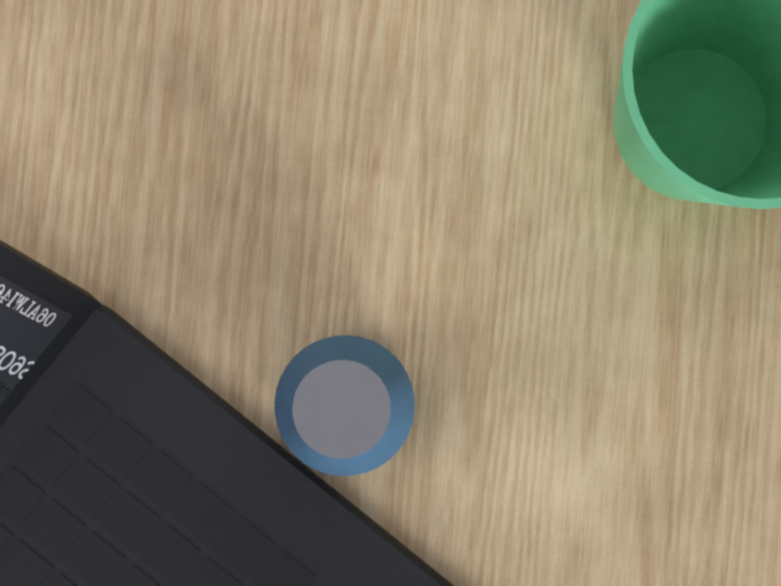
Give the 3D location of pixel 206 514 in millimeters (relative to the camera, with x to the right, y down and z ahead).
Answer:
(-67, 80, 567)

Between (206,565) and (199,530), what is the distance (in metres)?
0.013

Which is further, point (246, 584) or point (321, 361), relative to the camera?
point (246, 584)

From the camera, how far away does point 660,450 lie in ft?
1.906

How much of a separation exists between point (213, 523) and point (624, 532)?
151mm

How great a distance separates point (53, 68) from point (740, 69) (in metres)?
0.256

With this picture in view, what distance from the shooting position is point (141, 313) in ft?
1.911

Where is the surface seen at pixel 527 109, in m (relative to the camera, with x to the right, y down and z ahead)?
(0.051, -0.069, 0.585)

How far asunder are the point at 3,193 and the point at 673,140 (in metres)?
0.250

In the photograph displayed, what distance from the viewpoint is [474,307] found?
58.3 cm

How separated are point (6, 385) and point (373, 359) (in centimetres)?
14.4

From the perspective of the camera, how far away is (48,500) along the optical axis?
1.864 feet

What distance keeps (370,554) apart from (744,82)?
0.730 ft

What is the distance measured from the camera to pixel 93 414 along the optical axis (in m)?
0.568

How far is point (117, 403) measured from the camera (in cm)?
56.9

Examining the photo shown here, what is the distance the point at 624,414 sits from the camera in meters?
0.581

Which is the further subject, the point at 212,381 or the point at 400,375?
the point at 212,381

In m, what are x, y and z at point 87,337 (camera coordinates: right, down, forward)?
(-0.110, 0.016, 0.570)

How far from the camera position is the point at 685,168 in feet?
1.905

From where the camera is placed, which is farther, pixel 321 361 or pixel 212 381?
pixel 212 381

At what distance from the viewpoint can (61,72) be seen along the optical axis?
1.922 ft
